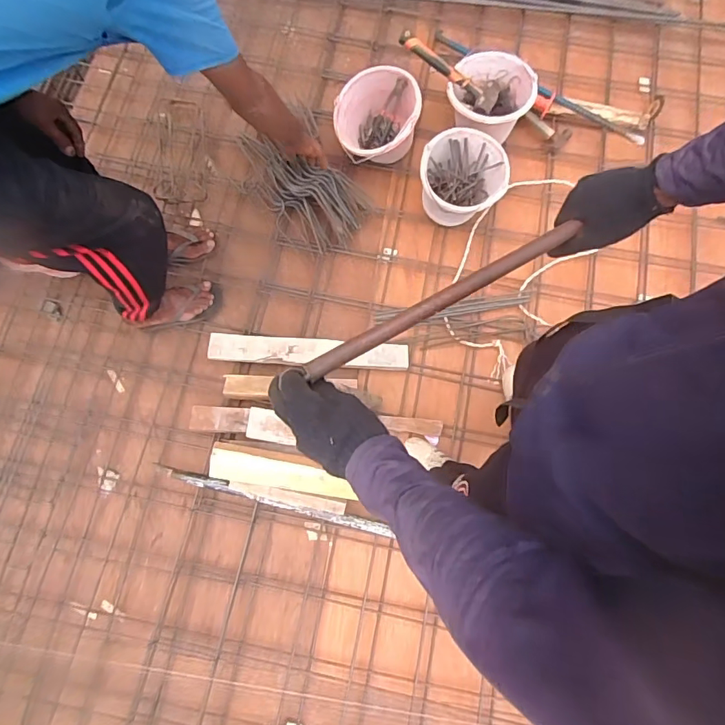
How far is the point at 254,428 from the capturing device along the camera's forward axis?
1.161 meters

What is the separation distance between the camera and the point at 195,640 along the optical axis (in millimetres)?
1150

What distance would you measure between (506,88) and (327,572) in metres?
1.452

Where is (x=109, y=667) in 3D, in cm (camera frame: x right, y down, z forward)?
(-62.7, 75.7, 117.1)

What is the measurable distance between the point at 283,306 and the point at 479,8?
1247mm

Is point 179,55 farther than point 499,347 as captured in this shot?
No

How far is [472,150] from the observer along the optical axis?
1.328 metres

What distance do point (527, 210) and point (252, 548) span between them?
124.2cm

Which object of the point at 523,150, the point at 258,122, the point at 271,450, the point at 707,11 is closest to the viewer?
the point at 258,122

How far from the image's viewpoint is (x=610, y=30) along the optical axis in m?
1.617

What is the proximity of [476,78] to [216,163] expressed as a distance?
83.5cm

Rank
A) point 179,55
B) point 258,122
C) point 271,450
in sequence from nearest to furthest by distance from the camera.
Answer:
point 179,55 → point 258,122 → point 271,450

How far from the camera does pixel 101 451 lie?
1.280 m

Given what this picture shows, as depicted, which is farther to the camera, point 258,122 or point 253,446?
point 253,446

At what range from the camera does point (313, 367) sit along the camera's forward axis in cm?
50.1

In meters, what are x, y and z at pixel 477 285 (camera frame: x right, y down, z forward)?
(0.131, -0.088, 0.538)

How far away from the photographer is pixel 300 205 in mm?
1383

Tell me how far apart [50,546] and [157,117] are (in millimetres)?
1299

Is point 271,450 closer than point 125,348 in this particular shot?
Yes

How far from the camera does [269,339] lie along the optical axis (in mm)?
1261

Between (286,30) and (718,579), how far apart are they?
1906 mm

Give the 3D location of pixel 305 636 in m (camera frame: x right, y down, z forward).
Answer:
(-0.139, 0.675, 1.161)

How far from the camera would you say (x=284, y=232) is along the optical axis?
1.390m
